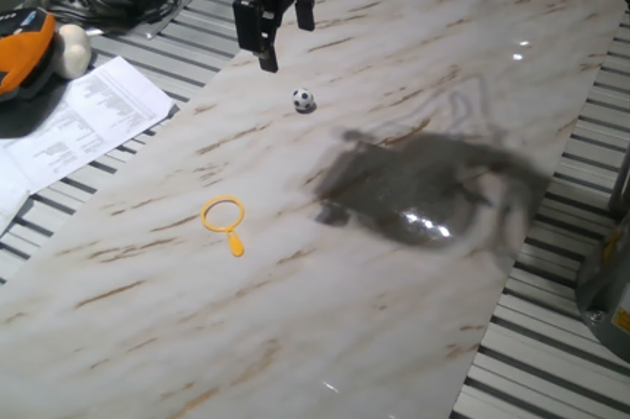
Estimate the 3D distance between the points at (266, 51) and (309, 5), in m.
0.098
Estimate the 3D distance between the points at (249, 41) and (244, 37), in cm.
0.7
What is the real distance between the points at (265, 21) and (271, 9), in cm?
1.5
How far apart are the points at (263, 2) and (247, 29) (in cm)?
3.6
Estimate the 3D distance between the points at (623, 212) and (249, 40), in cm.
45.7
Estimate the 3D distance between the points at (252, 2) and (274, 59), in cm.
8.2
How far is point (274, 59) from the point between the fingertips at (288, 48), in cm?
5.0
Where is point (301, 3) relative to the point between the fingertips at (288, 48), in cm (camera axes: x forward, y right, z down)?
-0.3, 1.7, -5.6
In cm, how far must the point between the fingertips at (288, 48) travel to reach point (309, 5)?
6.0
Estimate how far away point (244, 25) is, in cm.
74.3
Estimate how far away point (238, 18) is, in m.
0.740
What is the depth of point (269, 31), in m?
0.768
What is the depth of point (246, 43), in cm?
76.3
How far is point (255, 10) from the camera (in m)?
0.728
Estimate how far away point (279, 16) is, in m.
0.769
